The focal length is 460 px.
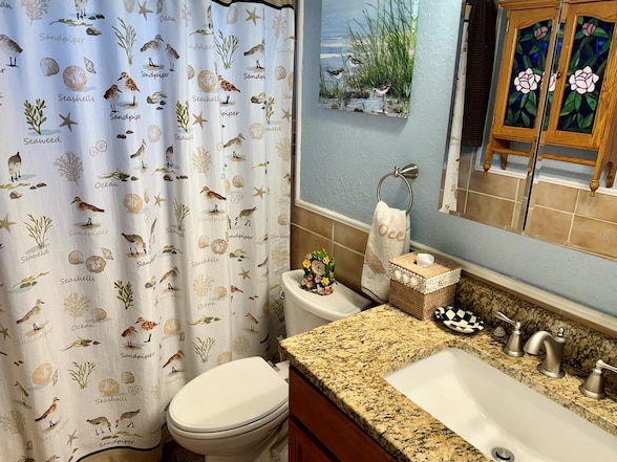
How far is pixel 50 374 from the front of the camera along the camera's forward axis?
1586 mm

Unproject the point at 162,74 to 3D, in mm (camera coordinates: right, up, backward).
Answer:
(-494, 528, -1549)

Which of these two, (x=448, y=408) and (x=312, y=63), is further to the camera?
(x=312, y=63)

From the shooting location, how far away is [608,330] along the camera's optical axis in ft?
3.49

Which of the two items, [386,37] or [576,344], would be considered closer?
[576,344]

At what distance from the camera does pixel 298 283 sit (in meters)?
1.76

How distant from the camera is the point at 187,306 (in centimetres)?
182

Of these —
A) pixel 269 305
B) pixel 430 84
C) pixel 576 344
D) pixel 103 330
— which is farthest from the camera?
pixel 269 305

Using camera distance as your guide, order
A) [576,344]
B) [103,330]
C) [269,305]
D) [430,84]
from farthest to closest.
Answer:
[269,305], [103,330], [430,84], [576,344]

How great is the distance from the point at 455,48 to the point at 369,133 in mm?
391

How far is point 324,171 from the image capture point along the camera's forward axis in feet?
5.92

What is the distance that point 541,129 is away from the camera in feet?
3.69

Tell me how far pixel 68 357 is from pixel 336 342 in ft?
3.43

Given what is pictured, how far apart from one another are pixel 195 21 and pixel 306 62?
1.44 ft

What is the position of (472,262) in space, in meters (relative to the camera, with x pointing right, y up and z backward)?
(0.48, -0.09, -1.35)

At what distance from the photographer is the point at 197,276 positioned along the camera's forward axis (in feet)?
5.92

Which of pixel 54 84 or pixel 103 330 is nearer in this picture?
pixel 54 84

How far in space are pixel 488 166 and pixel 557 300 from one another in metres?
0.39

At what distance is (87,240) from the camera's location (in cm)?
155

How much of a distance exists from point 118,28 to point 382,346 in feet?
4.08

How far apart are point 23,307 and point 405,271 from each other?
4.00 ft

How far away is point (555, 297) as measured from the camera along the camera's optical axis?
1.16 metres

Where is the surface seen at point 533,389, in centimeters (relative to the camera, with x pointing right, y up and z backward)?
(53, -37, -108)
